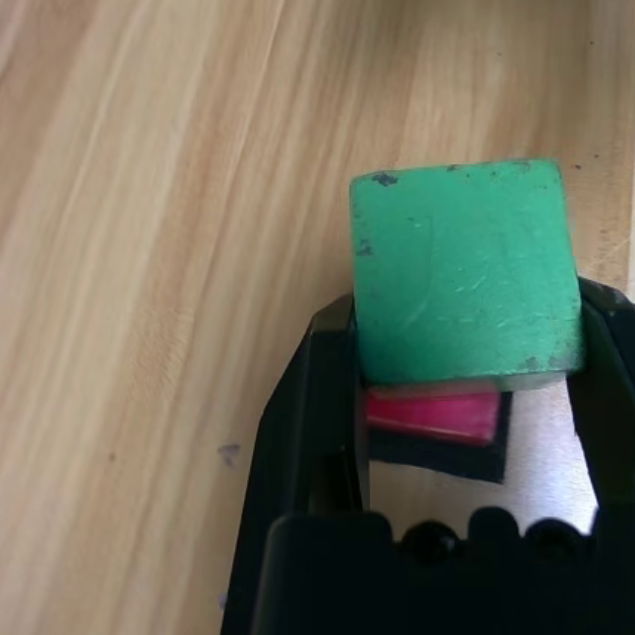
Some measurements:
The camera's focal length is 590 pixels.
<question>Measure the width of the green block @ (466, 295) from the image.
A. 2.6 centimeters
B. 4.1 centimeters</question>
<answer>B. 4.1 centimeters</answer>
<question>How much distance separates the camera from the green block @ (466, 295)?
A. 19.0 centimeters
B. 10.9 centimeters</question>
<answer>B. 10.9 centimeters</answer>
